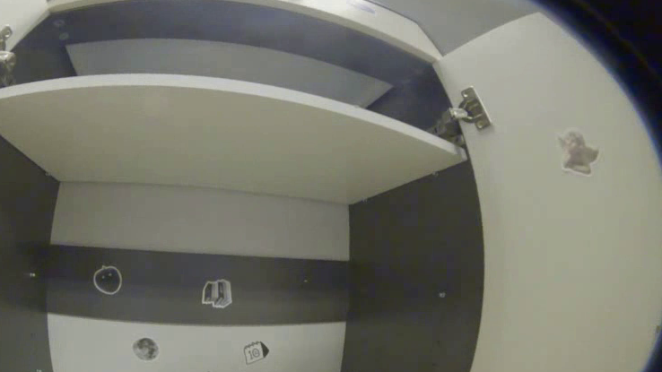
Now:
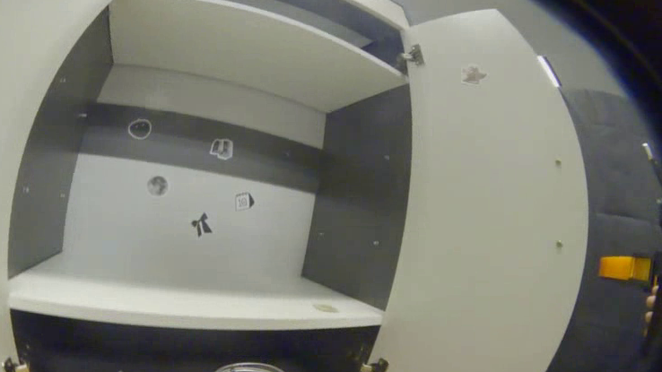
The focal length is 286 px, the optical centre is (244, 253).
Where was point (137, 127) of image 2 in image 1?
[104, 278]
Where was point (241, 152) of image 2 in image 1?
[243, 294]
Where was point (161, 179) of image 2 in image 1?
[148, 341]
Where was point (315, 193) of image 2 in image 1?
[345, 320]
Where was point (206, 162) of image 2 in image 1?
[200, 314]
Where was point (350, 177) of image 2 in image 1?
[389, 312]
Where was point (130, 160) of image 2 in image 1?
[107, 320]
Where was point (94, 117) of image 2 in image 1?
[48, 270]
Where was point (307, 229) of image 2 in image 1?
[338, 366]
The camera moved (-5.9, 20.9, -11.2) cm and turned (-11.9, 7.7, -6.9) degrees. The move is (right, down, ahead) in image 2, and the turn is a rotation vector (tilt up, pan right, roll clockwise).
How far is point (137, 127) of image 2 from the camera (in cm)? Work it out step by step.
In image 1: (104, 278)
Lens distortion: too large to triangulate
Depth by eye ≈ 47.7 cm
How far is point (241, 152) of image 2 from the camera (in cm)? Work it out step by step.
In image 1: (243, 294)
Lens distortion: too large to triangulate
Depth by eye ≈ 56.1 cm
